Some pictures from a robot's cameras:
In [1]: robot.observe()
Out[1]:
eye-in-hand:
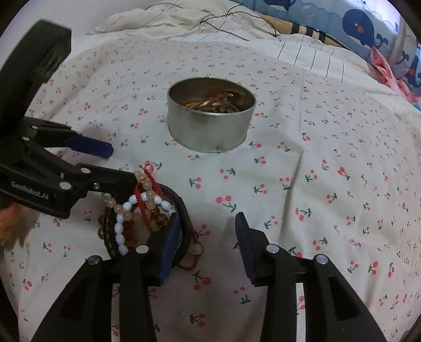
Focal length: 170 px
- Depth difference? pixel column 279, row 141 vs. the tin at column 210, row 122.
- about 2.8 cm
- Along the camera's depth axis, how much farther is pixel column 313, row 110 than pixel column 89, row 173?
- about 14.4 cm
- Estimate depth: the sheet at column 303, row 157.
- about 15.5 cm
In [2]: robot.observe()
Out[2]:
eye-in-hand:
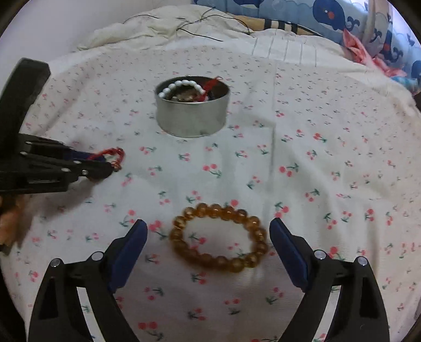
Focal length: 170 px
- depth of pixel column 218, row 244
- about 12.2 cm
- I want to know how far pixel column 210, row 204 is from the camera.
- about 14.6 cm
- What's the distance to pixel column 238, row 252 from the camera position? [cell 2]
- about 11.5 cm
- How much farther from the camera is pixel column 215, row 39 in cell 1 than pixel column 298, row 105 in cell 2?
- 22.9 cm
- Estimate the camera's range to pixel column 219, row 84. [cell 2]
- about 21.9 cm
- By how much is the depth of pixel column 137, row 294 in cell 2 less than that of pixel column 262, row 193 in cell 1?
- 5.5 cm
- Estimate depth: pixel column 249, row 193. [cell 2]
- about 14.9 cm
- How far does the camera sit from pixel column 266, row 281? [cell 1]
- about 6.3 cm
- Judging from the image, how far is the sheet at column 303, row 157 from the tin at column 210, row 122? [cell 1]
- about 10.1 cm
